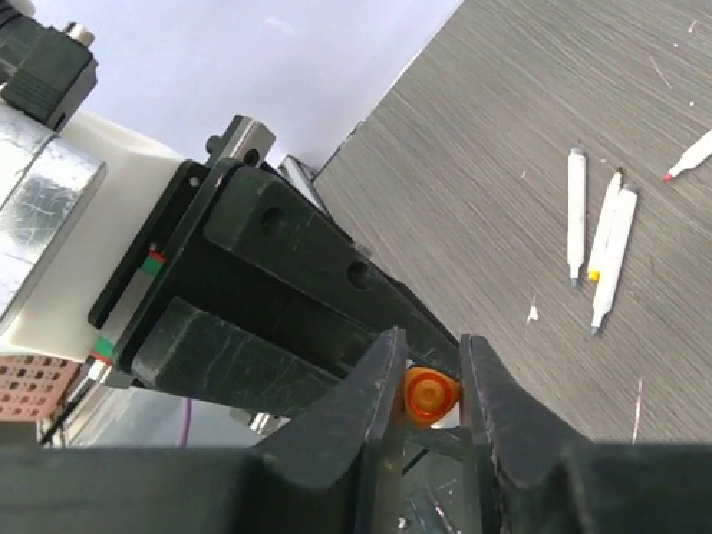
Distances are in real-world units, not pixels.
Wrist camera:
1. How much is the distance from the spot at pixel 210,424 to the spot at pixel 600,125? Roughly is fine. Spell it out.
Fifty centimetres.
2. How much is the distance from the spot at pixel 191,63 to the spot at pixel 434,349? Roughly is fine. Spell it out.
Fifty-four centimetres.
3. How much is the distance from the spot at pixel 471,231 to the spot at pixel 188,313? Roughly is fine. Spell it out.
Thirty-nine centimetres.
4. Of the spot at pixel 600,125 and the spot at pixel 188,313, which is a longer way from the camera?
The spot at pixel 600,125.
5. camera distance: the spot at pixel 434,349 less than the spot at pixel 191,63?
Yes.
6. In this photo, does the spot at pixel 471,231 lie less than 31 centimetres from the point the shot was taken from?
No.
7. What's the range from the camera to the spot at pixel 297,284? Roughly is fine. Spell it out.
Seventeen centimetres.
